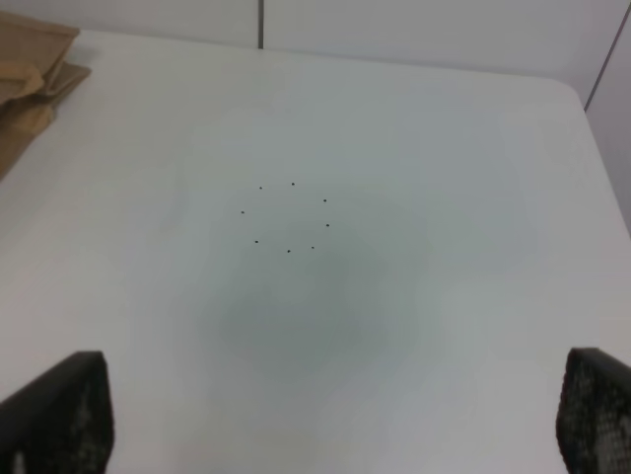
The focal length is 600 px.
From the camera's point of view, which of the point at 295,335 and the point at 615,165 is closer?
the point at 295,335

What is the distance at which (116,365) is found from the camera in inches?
16.56

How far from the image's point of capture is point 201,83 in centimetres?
65.1

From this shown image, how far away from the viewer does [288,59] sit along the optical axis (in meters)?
0.695

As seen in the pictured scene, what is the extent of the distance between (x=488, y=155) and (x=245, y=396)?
0.346 m

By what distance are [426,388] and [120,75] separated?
462 millimetres

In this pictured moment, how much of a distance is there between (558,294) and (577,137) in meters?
0.219

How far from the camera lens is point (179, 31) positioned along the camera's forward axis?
717mm

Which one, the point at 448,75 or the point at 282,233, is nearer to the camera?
the point at 282,233

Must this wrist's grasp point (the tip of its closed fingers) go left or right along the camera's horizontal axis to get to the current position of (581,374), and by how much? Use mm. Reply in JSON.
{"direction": "right", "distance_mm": 51}

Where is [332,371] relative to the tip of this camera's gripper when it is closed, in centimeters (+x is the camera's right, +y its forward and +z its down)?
(0.8, 30.7, 6.5)

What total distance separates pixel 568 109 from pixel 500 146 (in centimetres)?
11.4

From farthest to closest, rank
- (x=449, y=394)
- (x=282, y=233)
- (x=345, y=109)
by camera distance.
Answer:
(x=345, y=109)
(x=282, y=233)
(x=449, y=394)

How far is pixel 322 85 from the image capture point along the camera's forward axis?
2.178 ft

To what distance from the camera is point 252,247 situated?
50.0 cm

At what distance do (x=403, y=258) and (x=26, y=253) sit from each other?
30.4cm

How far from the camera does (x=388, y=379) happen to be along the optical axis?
1.396 feet

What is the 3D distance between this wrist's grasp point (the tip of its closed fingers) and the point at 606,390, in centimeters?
5.1

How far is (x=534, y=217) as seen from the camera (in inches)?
21.42

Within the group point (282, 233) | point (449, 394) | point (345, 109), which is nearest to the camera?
point (449, 394)

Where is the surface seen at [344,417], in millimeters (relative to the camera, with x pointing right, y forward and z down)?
(18, 405, 120)

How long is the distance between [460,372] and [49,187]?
38.0cm

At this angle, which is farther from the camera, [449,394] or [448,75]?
[448,75]

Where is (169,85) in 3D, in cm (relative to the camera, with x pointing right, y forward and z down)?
(-15.9, 64.6, -16.3)

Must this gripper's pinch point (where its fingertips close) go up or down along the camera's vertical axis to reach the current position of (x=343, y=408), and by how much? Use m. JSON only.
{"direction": "down", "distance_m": 0.086}

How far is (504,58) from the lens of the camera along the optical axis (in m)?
0.714

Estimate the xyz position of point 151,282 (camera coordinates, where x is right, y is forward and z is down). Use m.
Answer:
(-0.130, 0.470, 0.035)
